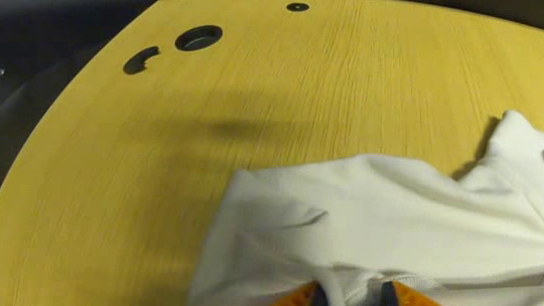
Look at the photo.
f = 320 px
the wooden table at column 137, row 165/the spot at pixel column 92, row 260 closer to camera	the spot at pixel column 92, row 260
depth reading for the cream garment at column 434, row 234	156 mm
depth gap the spot at pixel column 470, row 15 vs the spot at pixel column 205, row 264	154 mm
the spot at pixel column 330, row 90 distance from viewpoint	253 mm
